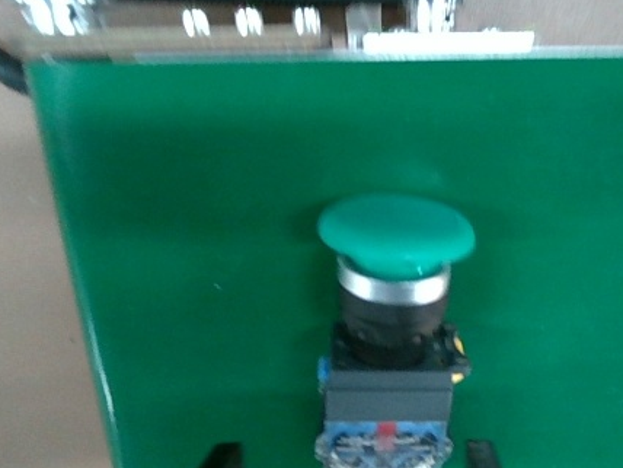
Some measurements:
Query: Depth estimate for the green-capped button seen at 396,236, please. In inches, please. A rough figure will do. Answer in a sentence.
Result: From the lens, the green-capped button seen at 396,236 is about 6 inches away.
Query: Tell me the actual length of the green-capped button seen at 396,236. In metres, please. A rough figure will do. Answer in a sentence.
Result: The overall length of the green-capped button seen at 396,236 works out to 0.04 metres.
